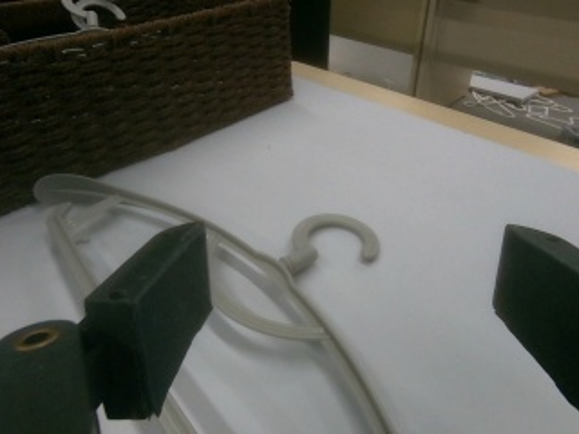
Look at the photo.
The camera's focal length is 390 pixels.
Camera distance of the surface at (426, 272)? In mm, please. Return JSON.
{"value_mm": 273}

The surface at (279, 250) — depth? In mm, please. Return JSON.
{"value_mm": 298}

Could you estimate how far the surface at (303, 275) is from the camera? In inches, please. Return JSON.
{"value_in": 10.8}

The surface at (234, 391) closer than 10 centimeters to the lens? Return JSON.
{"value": false}

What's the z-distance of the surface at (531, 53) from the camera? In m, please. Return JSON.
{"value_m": 1.404}

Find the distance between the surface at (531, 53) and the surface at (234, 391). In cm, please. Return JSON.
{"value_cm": 167.0}

